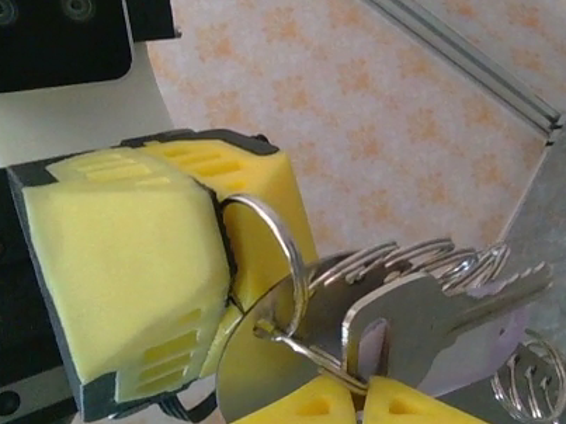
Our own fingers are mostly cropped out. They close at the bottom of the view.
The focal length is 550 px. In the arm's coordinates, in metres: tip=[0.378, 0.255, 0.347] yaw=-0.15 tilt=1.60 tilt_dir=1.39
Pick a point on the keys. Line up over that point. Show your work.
Keys: pixel (422, 318)
Spot straight below the gripper: (366, 406)
Offset right in the picture ≈ 0.013 m
Offset up in the picture ≈ 0.013 m
Picture right, in the arm's axes = (cos(yaw), sin(yaw)) = (cos(-0.15), sin(-0.15)) = (0.989, -0.149)
Picture up, in the arm's axes = (-sin(yaw), cos(yaw)) = (0.149, 0.989)
Move = offset right × picture right + offset up × picture up = 0.013 × (0.989, -0.149) + 0.013 × (0.149, 0.989) = (0.015, 0.011) m
New position = tip + move = (0.378, 0.255) + (0.015, 0.011) = (0.393, 0.266) m
Distance to move = √(0.015² + 0.011²) = 0.019 m
Lined up to begin with (within 0.02 m)? 0.019 < 0.02, so yes
